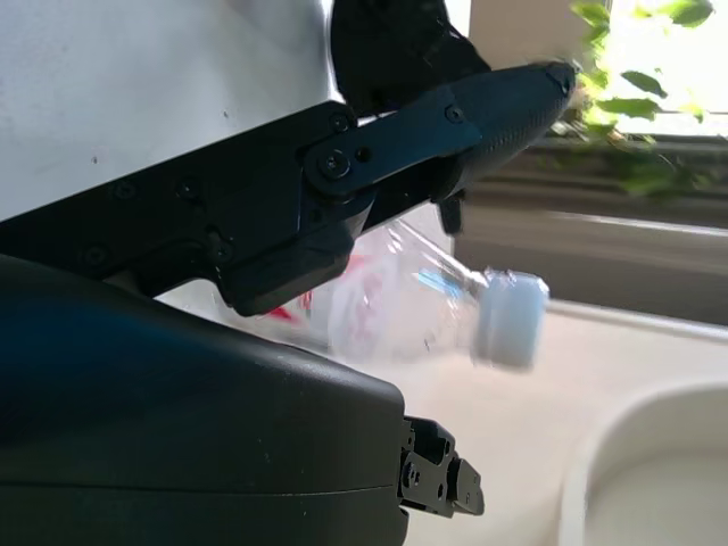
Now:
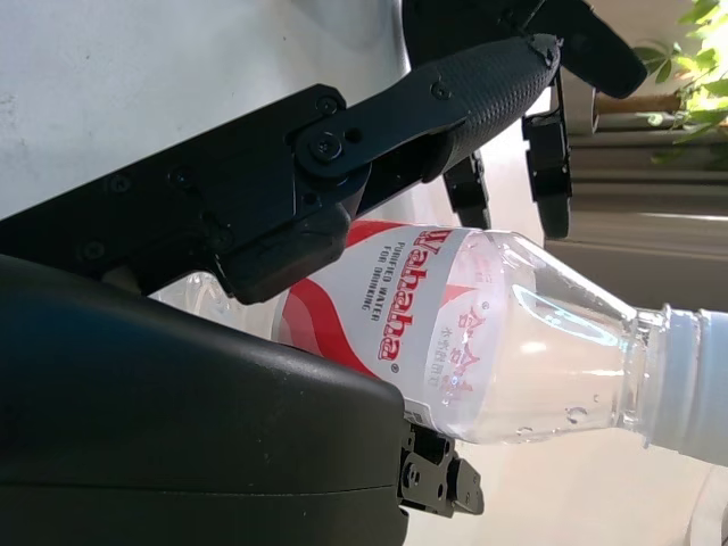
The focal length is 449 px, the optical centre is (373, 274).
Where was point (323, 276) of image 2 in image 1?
hidden
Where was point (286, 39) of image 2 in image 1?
[226, 39]
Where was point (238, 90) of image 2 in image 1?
[184, 82]
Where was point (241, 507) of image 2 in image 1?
on the gripper
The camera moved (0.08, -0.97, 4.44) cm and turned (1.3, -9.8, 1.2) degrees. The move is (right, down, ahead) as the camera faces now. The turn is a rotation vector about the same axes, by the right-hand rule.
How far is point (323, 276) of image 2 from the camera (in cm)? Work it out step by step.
Same point in image 1: hidden, so can't triangulate
Depth by eye ≈ 12.6 cm
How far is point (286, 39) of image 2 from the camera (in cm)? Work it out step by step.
Same point in image 1: (226, 39)
Lens distortion: small
Without the rotation = (226, 39) rotated by (-1.3, 9.8, -1.2) degrees = (304, 63)
Disparity in y = 63 - 39 = 24 px
Pixels from centre = 63 - 274 = -211 px
Depth = (focal length * move down - pixels from centre * move ahead) / disparity = (449 * (-0.97) - (-211) * 4.44) / 24 = (-435.53 - (-936.84)) / 24 = 501.31 / 24 = 20.9 cm
